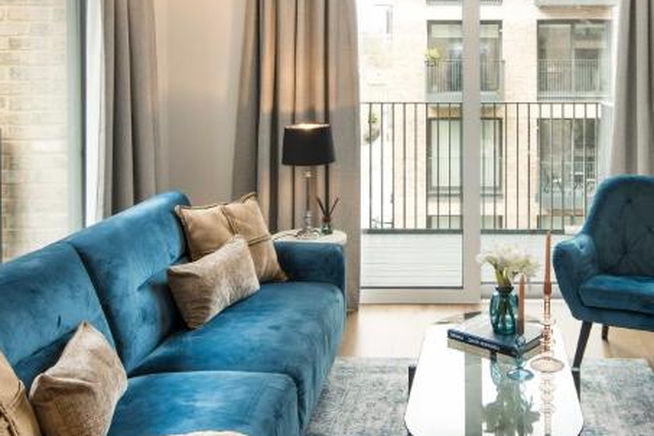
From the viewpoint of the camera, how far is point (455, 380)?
2.85 metres

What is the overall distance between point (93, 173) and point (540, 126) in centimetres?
286

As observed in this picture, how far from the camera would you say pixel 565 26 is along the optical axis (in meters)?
5.23

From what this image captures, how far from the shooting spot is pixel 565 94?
5.36 meters

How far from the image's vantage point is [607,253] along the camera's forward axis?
4.25 m

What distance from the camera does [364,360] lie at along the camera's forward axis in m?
4.38

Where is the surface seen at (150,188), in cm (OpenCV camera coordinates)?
(-91, -16, 472)

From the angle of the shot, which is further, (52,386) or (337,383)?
(337,383)

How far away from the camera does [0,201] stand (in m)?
4.14

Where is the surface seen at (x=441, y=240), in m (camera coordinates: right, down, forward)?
(0.78, 0.15, 5.75)

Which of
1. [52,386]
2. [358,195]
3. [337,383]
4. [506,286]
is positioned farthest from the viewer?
[358,195]

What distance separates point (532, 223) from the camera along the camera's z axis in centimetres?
591

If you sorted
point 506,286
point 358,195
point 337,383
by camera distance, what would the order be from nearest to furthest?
point 506,286 → point 337,383 → point 358,195

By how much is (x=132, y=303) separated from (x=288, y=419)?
2.48ft

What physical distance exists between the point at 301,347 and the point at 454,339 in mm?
567

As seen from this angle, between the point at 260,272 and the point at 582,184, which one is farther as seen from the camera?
the point at 582,184

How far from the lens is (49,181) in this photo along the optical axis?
14.5ft

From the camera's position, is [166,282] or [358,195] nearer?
[166,282]

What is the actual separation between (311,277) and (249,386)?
1.42 metres

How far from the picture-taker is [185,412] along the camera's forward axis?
2.53 meters

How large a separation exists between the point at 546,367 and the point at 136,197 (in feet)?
8.39

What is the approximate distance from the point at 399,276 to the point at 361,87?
1.25 m

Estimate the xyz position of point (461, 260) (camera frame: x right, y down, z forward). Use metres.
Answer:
(0.88, 0.28, 5.51)
